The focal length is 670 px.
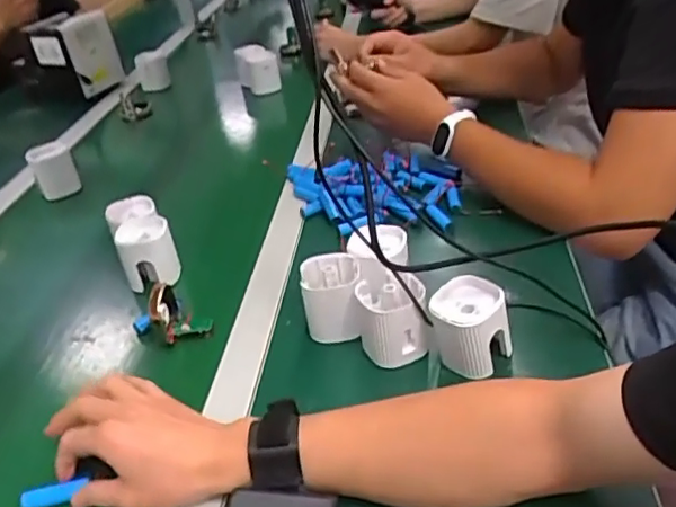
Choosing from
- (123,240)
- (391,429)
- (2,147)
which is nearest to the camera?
(391,429)

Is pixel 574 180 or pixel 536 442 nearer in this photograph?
pixel 536 442

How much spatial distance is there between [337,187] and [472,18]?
0.502m

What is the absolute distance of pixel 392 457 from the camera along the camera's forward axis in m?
0.447

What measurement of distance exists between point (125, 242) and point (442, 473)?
0.435 meters

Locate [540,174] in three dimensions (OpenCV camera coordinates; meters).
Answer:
(0.254, -0.100, 0.828)

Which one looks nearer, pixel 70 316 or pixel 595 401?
pixel 595 401

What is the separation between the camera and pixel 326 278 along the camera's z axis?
597 mm

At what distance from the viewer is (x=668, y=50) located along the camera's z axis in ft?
2.010

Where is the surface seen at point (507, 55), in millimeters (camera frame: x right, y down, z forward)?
(258, -301, 1006)

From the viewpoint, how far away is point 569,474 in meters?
0.416

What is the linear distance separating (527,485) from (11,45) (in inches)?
55.32

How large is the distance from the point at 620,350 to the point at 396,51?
0.500 metres

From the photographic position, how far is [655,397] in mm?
337

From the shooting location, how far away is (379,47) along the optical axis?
1005 millimetres

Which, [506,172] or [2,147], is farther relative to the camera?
[2,147]

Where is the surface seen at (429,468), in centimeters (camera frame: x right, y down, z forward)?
(6.1, 14.3, 44.1)

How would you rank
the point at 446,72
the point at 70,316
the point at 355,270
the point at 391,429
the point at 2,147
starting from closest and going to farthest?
the point at 391,429 < the point at 355,270 < the point at 70,316 < the point at 446,72 < the point at 2,147

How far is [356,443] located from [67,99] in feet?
4.068

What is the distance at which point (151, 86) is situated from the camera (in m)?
1.467

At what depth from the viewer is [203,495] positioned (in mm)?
468

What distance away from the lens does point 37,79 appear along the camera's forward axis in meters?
1.411

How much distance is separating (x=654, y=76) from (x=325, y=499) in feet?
1.626
